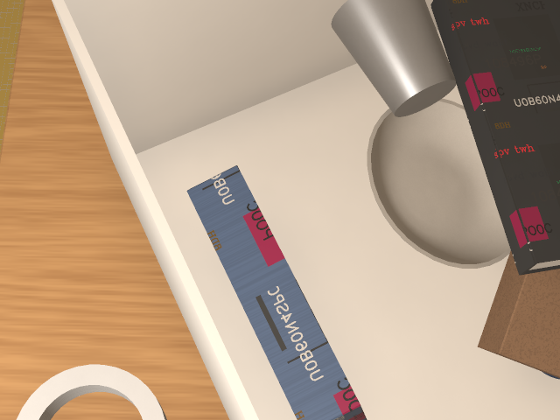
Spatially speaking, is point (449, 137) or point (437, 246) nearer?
point (437, 246)

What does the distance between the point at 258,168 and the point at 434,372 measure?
0.207m

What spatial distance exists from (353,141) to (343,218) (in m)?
0.068

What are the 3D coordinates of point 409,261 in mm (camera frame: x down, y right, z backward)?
(39, 98, -647)

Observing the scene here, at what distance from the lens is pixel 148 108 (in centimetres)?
62.9

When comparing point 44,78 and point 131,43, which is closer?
point 131,43

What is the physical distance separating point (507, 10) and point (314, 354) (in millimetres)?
260

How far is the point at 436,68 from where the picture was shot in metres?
0.549

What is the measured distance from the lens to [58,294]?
25.06 inches

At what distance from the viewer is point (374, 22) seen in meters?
0.553

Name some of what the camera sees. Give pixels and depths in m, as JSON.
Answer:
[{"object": "cup", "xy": [396, 51], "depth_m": 0.549}]

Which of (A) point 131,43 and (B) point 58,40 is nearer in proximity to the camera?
(A) point 131,43

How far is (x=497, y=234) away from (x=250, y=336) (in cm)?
19.1

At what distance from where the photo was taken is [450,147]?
0.619 m

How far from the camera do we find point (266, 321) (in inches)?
20.80

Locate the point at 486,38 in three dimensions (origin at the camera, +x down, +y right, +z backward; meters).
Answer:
(-0.112, 0.134, -0.553)

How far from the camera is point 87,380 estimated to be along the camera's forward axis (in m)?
0.587

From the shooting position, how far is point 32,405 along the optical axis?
580 millimetres
